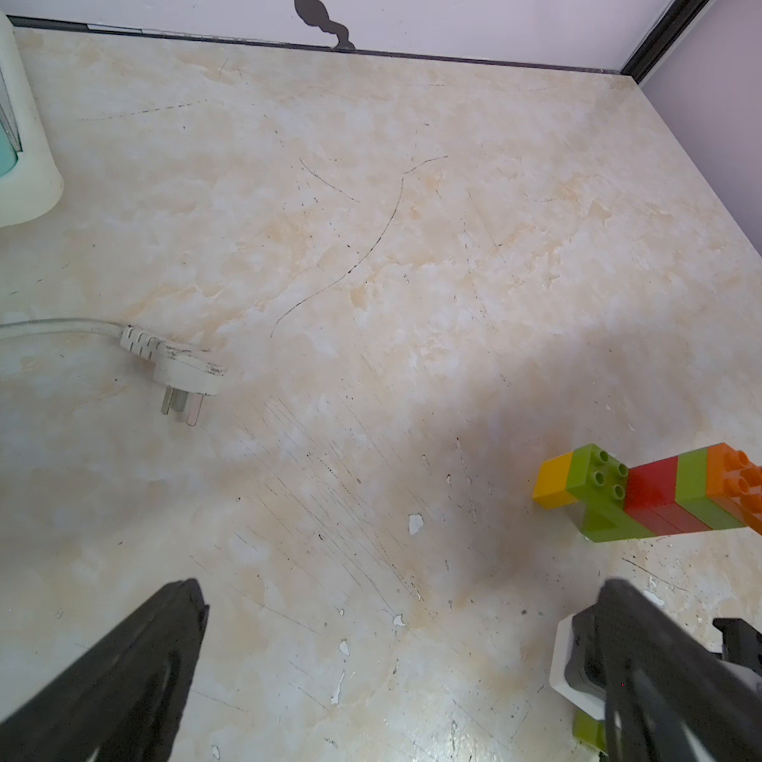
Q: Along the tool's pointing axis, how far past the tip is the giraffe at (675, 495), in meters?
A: about 0.133 meters
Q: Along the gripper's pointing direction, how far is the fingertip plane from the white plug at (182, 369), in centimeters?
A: about 15.1 centimeters
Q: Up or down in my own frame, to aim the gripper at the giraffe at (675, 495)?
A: down
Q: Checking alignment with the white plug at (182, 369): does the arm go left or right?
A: left
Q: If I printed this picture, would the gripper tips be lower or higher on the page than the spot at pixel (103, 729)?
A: higher
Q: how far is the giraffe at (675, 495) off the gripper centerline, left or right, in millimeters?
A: right: 171 millimeters
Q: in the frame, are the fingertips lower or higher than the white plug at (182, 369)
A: lower
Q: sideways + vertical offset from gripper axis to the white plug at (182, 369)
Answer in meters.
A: left: 0.118 meters; down: 0.022 meters
